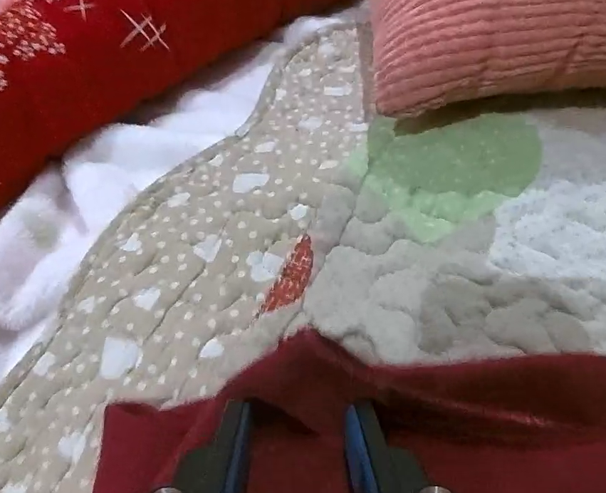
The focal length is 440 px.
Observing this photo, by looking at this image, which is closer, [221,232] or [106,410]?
[106,410]

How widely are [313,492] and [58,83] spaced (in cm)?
25.2

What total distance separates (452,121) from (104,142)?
0.205 metres

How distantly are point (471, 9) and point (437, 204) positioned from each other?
8.9cm

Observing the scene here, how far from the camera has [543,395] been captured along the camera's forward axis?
0.370ft

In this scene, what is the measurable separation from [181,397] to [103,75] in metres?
0.206

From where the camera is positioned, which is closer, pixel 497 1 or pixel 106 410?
pixel 106 410

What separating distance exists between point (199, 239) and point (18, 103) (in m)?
0.148

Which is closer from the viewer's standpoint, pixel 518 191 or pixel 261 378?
pixel 261 378

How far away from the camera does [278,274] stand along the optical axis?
17.0 centimetres

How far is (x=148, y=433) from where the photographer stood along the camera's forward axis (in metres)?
0.118

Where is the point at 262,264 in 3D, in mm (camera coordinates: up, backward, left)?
(-7, -173, 16)

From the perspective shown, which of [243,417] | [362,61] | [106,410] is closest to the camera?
[243,417]

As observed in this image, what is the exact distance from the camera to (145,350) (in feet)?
0.506

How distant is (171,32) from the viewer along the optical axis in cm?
26.3

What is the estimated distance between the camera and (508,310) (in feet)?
0.478

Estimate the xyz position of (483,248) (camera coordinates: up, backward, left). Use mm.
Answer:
(0, -162, -71)

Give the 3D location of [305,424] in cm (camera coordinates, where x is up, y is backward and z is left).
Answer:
(-4.8, -11.3, -0.1)

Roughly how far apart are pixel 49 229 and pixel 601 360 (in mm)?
265

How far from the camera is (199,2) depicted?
26.9cm

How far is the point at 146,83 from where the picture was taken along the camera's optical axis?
269mm

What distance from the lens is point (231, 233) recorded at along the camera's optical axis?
183mm

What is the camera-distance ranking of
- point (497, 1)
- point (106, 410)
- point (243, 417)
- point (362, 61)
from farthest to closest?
point (362, 61) > point (497, 1) > point (106, 410) > point (243, 417)
